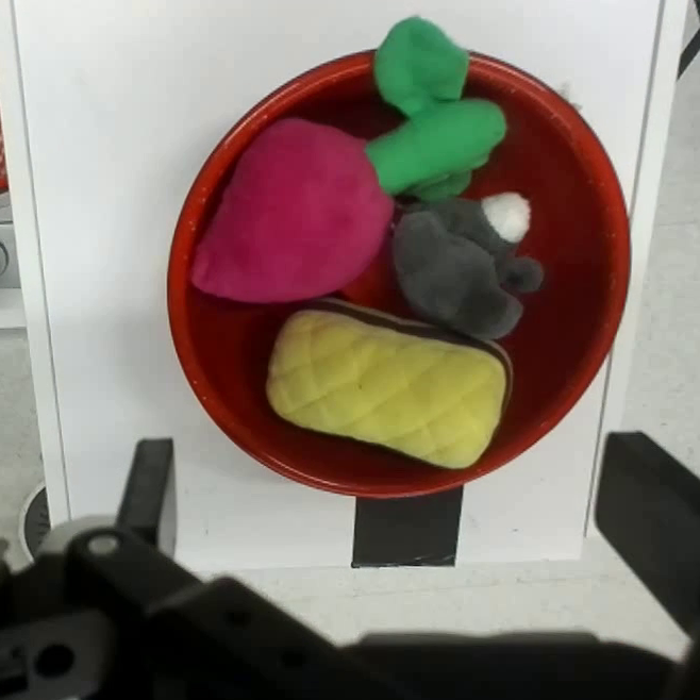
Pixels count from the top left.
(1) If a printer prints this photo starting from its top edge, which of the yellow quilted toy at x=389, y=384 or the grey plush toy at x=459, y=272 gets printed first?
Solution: The grey plush toy
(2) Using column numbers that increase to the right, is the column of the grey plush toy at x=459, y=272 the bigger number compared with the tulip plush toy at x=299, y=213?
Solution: Yes
